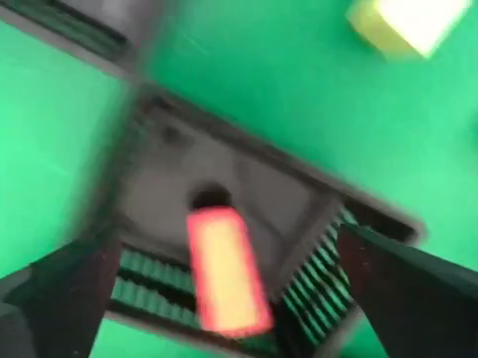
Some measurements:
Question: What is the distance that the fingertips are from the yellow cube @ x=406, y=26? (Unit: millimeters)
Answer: 148

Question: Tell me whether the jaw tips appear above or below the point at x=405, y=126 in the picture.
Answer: below

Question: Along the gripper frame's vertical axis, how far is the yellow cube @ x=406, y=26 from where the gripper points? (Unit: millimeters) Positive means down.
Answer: -75

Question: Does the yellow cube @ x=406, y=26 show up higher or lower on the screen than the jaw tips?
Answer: higher

